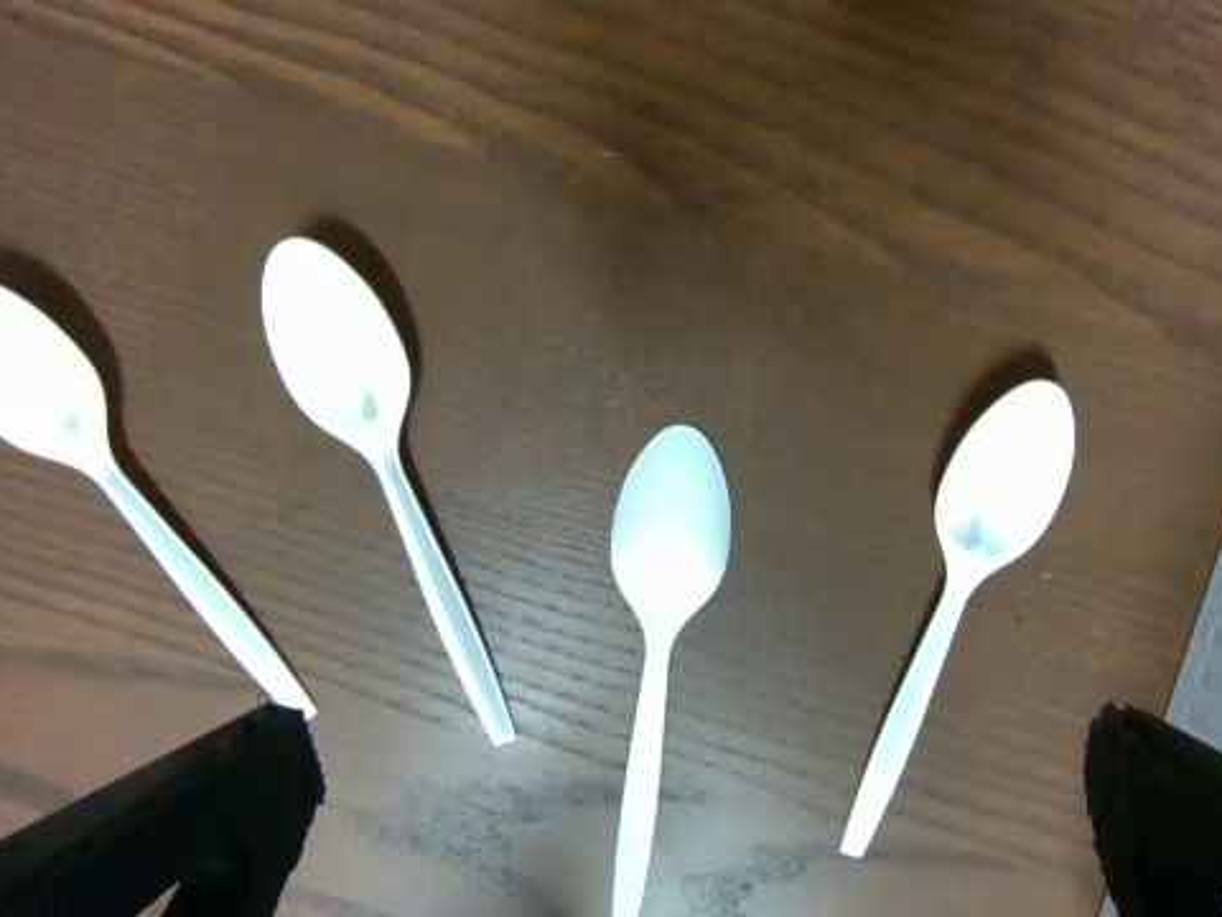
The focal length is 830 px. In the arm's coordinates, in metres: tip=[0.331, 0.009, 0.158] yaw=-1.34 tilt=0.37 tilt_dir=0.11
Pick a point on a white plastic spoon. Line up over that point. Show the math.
White plastic spoon: at (670, 526)
Going straight down, the gripper lands at: (664, 521)
Offset right in the image ≈ 0.002 m
Offset up in the image ≈ -0.001 m
Image right, in the arm's axes = (cos(yaw), sin(yaw)) = (cos(-1.34), sin(-1.34)) = (0.229, -0.973)
Image up, in the arm's axes = (-sin(yaw), cos(yaw)) = (0.973, 0.229)
Move = offset right × image right + offset up × image up = 0.002 × (0.229, -0.973) + (-0.001) × (0.973, 0.229) = (-0.001, -0.002) m
Goal = tip + move = (0.331, 0.009) + (-0.001, -0.002) = (0.330, 0.007) m
Length of the move = √((-0.001)² + (-0.002)²) = 0.002 m
Lined up before moving (within 0.02 m)? 0.002 < 0.02, so yes
